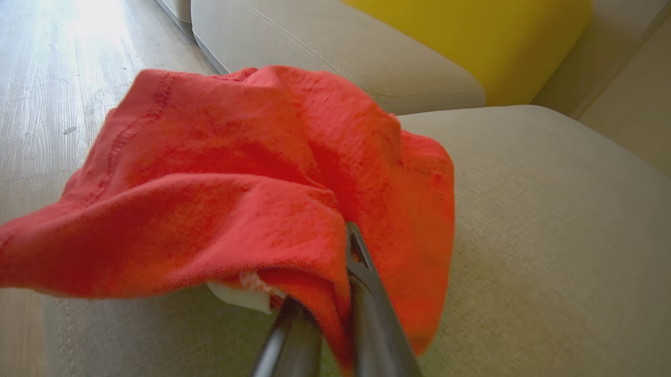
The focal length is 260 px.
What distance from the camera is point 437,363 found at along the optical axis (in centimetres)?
12.8

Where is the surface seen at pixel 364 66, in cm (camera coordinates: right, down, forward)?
(6.0, -24.9, 53.0)

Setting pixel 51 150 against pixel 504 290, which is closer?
pixel 504 290

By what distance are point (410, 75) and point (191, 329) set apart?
0.596 m

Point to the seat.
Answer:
(551, 225)

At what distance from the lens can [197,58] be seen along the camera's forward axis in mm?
1156

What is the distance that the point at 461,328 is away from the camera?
0.144m

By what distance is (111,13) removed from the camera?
52.97 inches

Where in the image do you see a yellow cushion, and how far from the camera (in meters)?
[471,37], 0.815 meters

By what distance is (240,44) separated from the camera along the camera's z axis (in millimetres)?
779

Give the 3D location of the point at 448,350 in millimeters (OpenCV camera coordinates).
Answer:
(60, 85, 134)

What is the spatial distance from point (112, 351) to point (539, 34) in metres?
1.028

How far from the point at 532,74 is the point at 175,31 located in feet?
5.338

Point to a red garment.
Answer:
[226, 177]

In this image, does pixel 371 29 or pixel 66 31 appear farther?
pixel 66 31

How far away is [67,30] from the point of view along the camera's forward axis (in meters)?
1.096

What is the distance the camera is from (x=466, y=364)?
5.15 inches

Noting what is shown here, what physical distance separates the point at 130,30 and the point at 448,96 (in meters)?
1.523

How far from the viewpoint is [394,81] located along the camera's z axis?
535 millimetres

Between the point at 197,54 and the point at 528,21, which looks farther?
the point at 197,54
